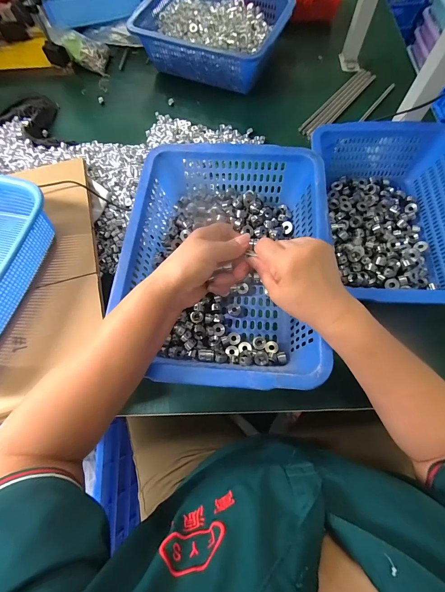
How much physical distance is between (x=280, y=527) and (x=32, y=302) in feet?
1.327

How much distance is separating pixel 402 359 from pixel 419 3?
2365mm

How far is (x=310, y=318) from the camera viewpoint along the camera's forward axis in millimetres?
301

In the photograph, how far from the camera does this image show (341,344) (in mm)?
307

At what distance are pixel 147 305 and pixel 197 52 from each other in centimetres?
60.0

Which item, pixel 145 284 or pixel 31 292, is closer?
pixel 145 284

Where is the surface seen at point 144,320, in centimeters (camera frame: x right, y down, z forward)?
(-7.9, 2.5, 28.4)

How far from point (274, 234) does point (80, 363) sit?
0.323m

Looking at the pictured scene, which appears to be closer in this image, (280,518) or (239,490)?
(280,518)

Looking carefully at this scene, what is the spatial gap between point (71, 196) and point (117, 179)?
92 mm

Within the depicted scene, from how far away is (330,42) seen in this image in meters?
0.748

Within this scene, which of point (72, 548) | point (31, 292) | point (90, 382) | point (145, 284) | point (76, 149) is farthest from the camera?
point (76, 149)

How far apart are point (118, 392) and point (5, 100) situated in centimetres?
96.6

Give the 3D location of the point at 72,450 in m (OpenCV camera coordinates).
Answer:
(-0.136, 0.140, 0.256)

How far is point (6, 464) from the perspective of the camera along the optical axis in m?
0.228

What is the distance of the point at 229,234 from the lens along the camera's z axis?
351 millimetres

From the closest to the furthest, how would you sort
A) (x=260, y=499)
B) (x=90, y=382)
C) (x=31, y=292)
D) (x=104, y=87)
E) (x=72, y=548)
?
1. (x=72, y=548)
2. (x=260, y=499)
3. (x=90, y=382)
4. (x=31, y=292)
5. (x=104, y=87)

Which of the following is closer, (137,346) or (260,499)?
(260,499)

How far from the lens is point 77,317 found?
15.52 inches

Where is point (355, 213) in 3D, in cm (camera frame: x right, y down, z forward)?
(23.2, -14.3, 49.0)

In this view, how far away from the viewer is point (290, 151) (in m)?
0.437

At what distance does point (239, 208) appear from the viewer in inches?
18.45

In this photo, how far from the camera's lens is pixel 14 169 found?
0.546 m
